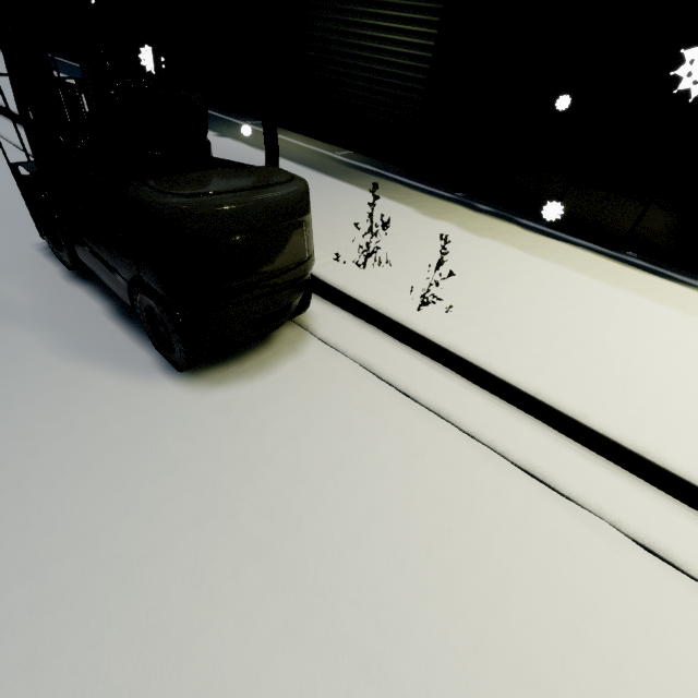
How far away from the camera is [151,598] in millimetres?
1426

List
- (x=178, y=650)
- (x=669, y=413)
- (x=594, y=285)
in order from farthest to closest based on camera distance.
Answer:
(x=594, y=285), (x=669, y=413), (x=178, y=650)

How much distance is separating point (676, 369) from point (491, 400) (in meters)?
1.62

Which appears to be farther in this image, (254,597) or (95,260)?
(95,260)

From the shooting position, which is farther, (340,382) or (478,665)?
(340,382)

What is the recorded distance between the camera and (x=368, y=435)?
2176mm

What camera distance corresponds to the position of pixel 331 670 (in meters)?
1.35

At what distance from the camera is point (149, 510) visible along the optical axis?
1.68 m

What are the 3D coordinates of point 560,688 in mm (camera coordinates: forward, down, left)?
(1397, 1360, -845)

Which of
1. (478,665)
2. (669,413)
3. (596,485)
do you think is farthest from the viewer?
(669,413)

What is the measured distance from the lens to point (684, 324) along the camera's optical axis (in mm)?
3357

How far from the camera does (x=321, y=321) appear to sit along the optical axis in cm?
288

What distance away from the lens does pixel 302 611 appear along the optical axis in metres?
1.47

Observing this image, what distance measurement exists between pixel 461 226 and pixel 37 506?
15.6 ft

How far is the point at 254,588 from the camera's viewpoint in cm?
151

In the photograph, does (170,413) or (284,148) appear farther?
(284,148)

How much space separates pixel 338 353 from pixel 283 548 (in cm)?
142

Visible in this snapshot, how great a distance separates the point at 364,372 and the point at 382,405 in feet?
1.04

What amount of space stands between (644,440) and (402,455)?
143 centimetres

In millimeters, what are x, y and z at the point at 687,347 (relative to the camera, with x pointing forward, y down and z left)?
(3037, -14, -2947)

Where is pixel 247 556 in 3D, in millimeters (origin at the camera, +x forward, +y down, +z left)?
(1591, 947, 465)

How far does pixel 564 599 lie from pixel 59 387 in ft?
9.74

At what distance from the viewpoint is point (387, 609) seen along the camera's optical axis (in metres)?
1.51
